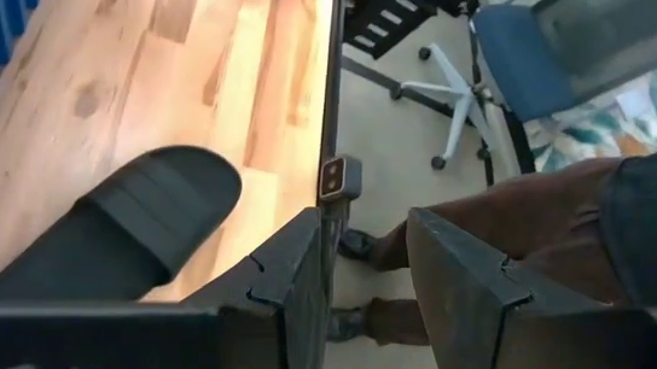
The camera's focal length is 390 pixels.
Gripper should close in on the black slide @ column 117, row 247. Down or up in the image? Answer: down
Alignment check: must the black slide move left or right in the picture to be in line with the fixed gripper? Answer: right
